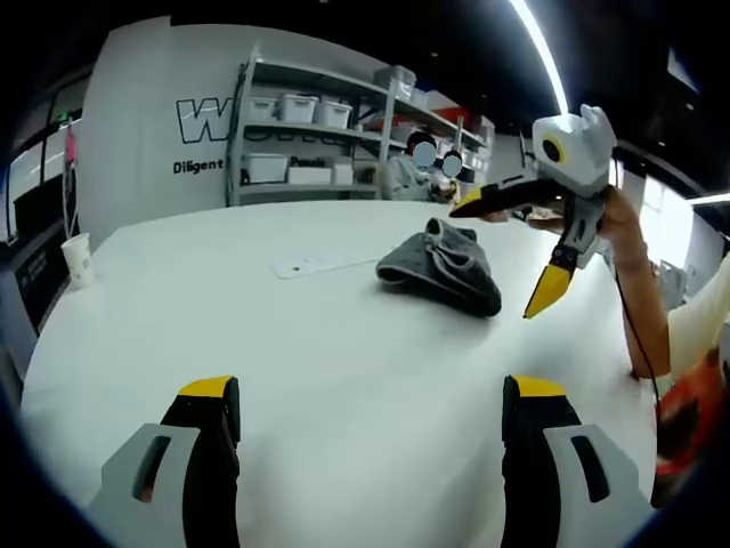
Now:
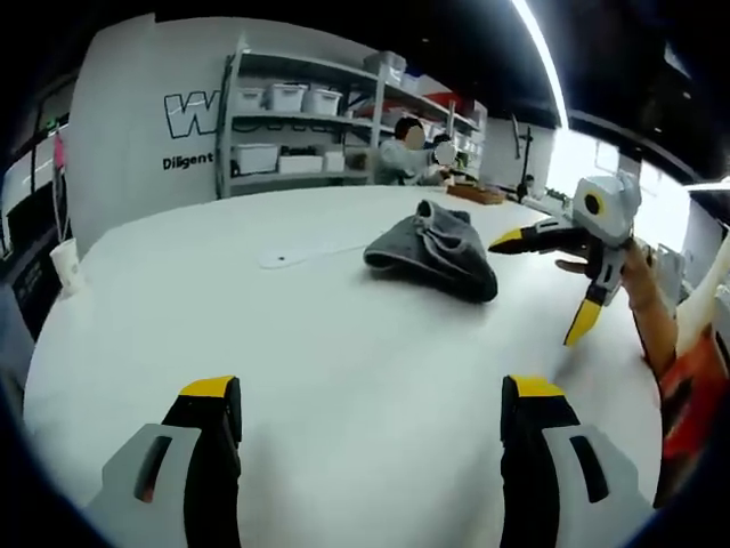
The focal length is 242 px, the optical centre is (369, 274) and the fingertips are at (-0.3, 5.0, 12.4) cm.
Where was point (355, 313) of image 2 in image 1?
[367, 324]
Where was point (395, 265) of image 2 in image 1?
[405, 280]
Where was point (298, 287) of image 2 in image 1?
[312, 297]
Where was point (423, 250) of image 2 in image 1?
[432, 266]
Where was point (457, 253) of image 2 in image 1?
[465, 269]
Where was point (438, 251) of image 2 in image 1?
[446, 268]
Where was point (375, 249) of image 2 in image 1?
[387, 263]
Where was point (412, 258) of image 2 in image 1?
[421, 274]
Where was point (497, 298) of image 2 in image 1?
[501, 313]
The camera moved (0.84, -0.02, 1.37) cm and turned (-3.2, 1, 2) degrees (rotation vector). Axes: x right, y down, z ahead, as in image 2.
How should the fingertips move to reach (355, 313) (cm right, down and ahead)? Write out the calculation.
In image 1: (367, 324)
Lens distortion: small
Corrected for the turn = (367, 324) rotated by (3.2, -1, -2) degrees = (364, 310)
Parallax in x = 364 - 355 = 9 px, too small to triangulate
Depth ≈ 25.6 cm
Right of the camera = (x - centre x) · depth / focal length = (355 - 369) · 25.6 / 242 = -1.5 cm
Down from the camera = (y - centre y) · depth / focal length = (313 - 274) · 25.6 / 242 = 4.1 cm
Offset = (right, down, depth) - fingertips = (-1.5, 4.1, 25.6) - (-0.3, 5.0, 12.4) = (-1.2, -0.9, 13.2) cm
Between the fingers? no
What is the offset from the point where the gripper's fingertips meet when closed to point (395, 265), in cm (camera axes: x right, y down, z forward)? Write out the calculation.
In image 1: (405, 280)
Lens distortion: small
Corrected for the turn = (405, 280) rotated by (3.2, -1, -2) degrees = (401, 265)
Parallax in x = 401 - 395 = 6 px, too small to triangulate
Depth ≈ 31.4 cm
Right of the camera = (x - centre x) · depth / focal length = (395 - 369) · 31.4 / 242 = 3.4 cm
Down from the camera = (y - centre y) · depth / focal length = (265 - 274) · 31.4 / 242 = -1.2 cm
Offset = (right, down, depth) - fingertips = (3.4, -1.2, 31.4) - (-0.3, 5.0, 12.4) = (3.7, -6.2, 19.0) cm
Between the fingers? no
